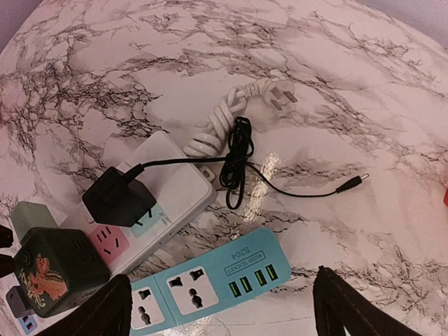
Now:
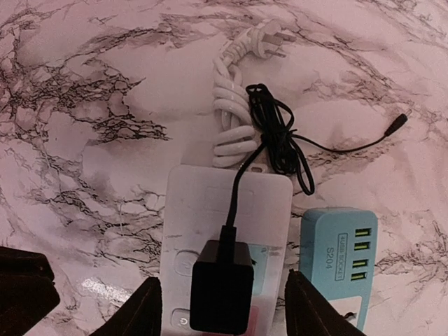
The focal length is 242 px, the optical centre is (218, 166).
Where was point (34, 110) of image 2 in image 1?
[76, 104]
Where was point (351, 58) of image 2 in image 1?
[328, 95]
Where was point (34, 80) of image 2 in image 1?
[80, 82]
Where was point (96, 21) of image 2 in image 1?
[134, 46]
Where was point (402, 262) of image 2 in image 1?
[357, 279]
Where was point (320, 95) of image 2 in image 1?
[293, 122]
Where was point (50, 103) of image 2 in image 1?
[89, 101]
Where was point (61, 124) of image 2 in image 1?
[94, 119]
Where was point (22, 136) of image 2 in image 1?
[62, 122]
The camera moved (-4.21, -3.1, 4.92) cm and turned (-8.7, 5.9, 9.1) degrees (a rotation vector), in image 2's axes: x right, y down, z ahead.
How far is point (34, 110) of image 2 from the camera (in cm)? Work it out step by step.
Same point in image 1: (76, 104)
Lens distortion: too large to triangulate
Depth ≈ 19.3 cm
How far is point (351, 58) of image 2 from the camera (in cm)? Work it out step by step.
Same point in image 1: (328, 95)
Lens distortion: too large to triangulate
Depth ≈ 18.1 cm
